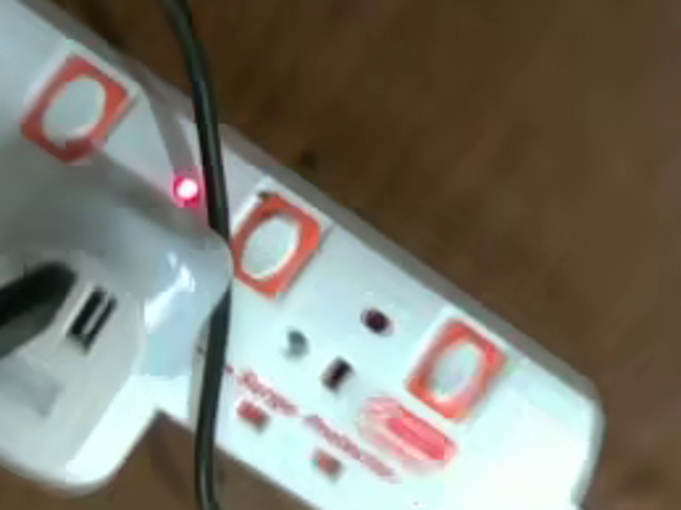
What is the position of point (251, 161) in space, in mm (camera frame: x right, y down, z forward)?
(-20, -22, 211)

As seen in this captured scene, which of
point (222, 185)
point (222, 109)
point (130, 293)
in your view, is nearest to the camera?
point (130, 293)

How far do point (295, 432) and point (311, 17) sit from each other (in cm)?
10.6

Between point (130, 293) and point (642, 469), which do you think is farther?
point (642, 469)

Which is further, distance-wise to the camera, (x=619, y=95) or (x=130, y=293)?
(x=619, y=95)

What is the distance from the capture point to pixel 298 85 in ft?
0.74

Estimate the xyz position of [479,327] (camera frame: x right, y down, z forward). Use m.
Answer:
(0.035, 0.018, 0.210)

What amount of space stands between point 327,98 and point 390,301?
0.06m

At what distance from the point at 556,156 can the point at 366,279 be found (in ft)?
0.20

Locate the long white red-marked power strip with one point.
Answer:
(306, 324)

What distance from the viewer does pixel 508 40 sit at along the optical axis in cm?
21.3

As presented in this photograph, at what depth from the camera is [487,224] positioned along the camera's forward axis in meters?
0.23

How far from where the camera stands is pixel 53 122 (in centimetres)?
20.9

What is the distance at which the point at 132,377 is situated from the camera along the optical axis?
0.625 feet

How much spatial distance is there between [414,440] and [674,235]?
88mm

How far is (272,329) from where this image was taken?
21.4cm

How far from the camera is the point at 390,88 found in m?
0.22

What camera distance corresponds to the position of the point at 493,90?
0.22 m
